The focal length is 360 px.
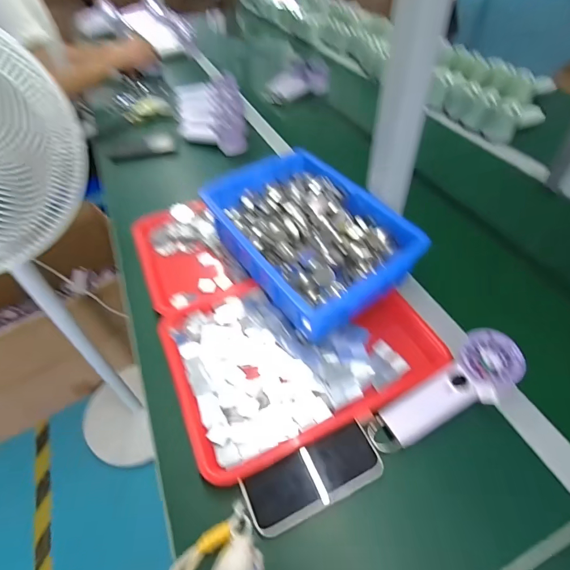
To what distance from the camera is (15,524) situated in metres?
1.686

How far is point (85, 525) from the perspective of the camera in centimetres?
97.6

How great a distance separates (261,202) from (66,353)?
3.318ft

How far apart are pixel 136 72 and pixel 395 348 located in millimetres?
1256

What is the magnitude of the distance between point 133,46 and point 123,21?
0.593 meters

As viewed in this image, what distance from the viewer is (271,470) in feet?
1.320

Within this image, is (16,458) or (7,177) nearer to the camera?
(7,177)

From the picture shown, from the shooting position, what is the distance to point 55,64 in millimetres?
1060

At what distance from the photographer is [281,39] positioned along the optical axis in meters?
1.790

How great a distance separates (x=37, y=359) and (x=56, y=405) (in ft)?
0.607

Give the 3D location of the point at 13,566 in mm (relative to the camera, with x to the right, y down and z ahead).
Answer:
(-1256, 1300, 1663)

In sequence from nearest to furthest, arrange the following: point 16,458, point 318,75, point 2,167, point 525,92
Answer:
1. point 2,167
2. point 525,92
3. point 318,75
4. point 16,458

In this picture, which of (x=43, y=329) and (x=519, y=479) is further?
(x=43, y=329)

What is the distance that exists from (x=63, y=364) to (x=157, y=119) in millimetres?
851

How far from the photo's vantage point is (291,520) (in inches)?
14.53

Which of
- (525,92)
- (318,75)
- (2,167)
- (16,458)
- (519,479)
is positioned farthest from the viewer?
(16,458)

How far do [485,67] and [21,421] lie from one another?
5.838 ft

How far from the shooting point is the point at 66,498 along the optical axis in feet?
3.369

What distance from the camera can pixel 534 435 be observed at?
0.410 metres

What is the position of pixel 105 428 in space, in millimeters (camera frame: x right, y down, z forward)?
(-530, 425, 1064)

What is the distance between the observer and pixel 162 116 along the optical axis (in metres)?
1.019

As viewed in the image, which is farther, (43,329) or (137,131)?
(43,329)

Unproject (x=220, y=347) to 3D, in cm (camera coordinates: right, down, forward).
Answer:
(-9.1, 8.7, 50.3)
